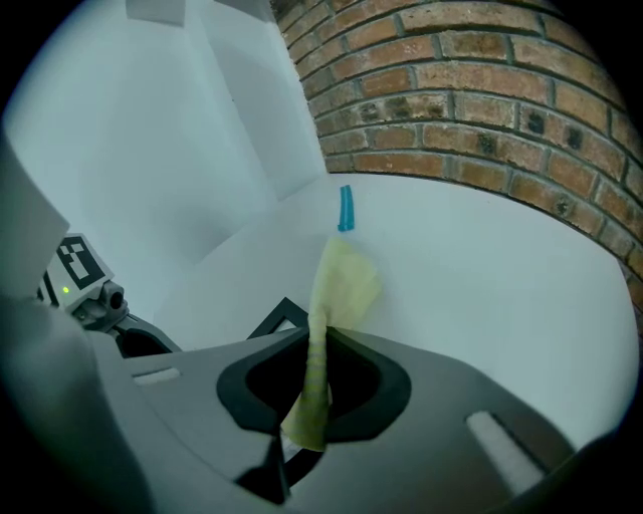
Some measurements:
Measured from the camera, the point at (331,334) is 9 cm away.
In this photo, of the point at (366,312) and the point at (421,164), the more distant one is the point at (421,164).
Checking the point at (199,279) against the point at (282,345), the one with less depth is the point at (282,345).
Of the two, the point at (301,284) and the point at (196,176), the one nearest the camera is the point at (301,284).
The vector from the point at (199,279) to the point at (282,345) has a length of 27 cm.
